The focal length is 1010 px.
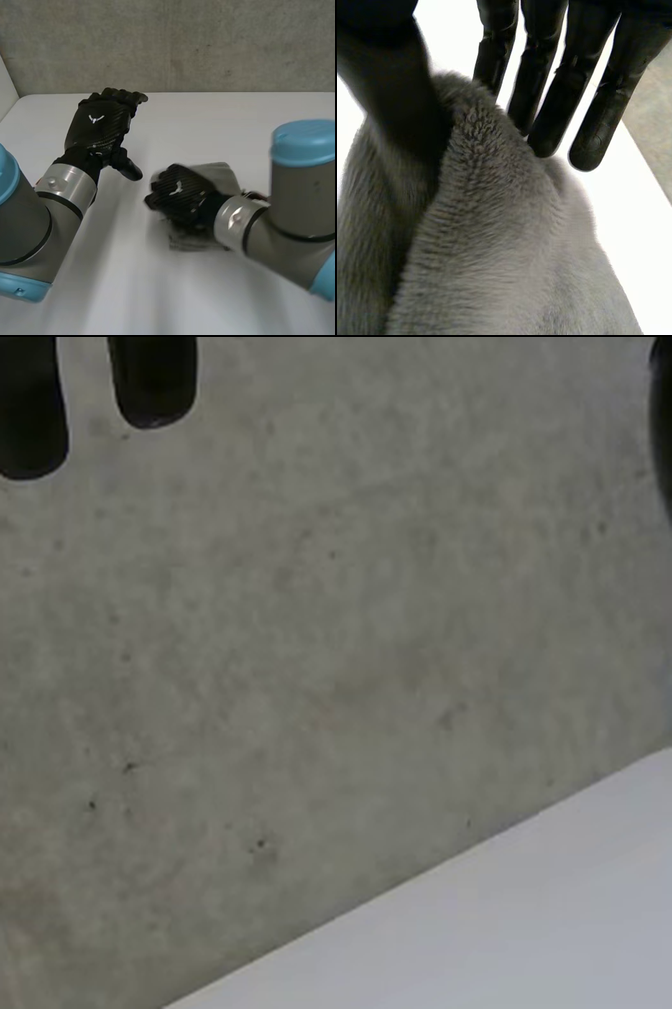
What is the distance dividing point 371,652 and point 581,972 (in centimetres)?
33.5

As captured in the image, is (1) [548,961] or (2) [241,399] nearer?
(1) [548,961]

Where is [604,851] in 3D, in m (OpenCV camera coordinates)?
(0.187, 0.128, 0.739)

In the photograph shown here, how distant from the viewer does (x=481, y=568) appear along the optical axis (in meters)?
0.889

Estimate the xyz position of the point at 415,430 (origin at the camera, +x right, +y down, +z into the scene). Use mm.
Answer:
(61, -197, 868)

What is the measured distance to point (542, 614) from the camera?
3.020 ft

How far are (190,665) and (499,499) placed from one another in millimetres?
333

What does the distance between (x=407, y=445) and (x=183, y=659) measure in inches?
10.91

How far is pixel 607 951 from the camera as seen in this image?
0.569 m

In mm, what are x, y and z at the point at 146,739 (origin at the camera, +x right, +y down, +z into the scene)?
(-134, 47, 700)

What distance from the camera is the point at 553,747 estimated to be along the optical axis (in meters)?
0.908

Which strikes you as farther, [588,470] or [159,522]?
[588,470]

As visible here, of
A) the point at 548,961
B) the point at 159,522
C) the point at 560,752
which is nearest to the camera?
the point at 548,961

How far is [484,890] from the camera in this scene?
2.380ft

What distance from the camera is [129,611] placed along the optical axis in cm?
70.6

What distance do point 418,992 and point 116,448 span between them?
42.4 cm

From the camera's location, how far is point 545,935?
61.1cm

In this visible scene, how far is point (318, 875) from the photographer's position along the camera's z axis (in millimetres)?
761

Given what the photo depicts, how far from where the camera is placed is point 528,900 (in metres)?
0.684

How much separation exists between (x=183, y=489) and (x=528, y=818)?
39.8 cm

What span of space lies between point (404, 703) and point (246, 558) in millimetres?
176

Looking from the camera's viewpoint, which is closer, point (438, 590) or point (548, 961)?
point (548, 961)

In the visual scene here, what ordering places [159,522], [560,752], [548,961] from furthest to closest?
[560,752] > [159,522] > [548,961]
